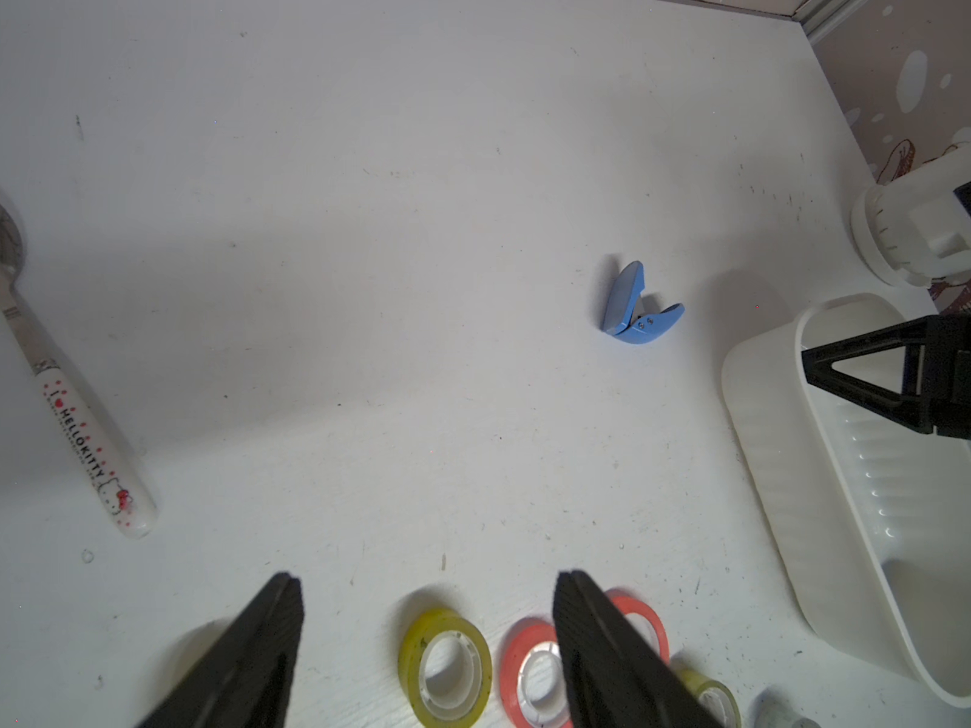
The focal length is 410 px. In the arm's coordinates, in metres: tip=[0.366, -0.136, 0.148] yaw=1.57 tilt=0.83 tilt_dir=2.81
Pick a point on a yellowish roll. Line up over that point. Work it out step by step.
Yellowish roll: pixel (444, 645)
Where the gripper would land: (345, 534)
Offset right in the picture ≈ 0.056 m
Offset up in the picture ≈ -0.055 m
Picture right, in the arm's axes = (cos(yaw), sin(yaw)) = (cos(1.57), sin(1.57)) = (0.001, 1.000)
Picture up, in the arm's axes = (-sin(yaw), cos(yaw)) = (-1.000, 0.001)
Move = offset right × picture right + offset up × picture up = 0.056 × (0.001, 1.000) + (-0.055) × (-1.000, 0.001) = (0.055, 0.056) m
New position = tip + move = (0.366, -0.136) + (0.055, 0.056) = (0.421, -0.080) m
Distance to move = √(0.055² + 0.056²) = 0.078 m
Lined up before moving (within 0.02 m)? 0.078 ≥ 0.02, so no
